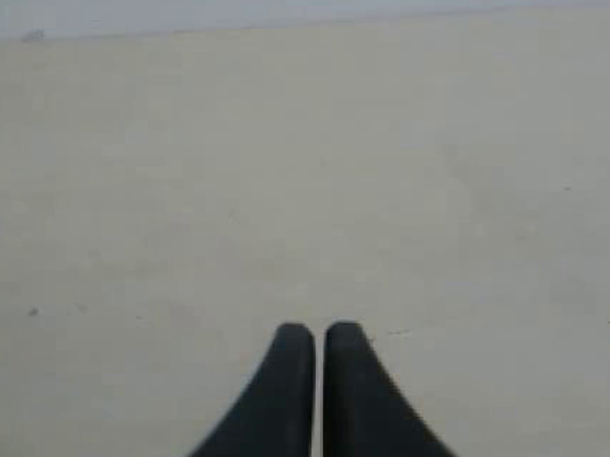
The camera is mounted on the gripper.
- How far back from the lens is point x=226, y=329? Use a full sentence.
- The distance from the camera to point x=226, y=329 is 36.0 centimetres.
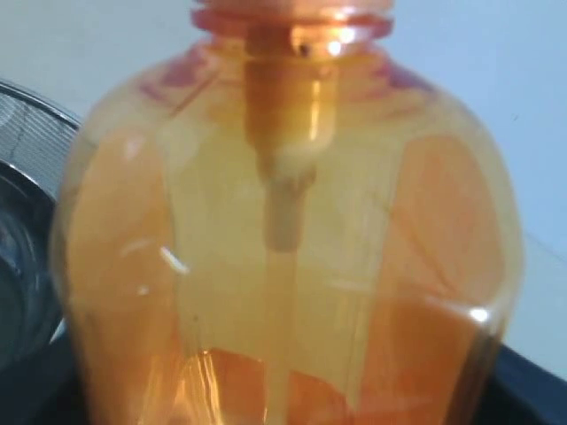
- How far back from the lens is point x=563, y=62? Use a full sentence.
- The distance from the camera to point x=563, y=62 is 41.0 centimetres.
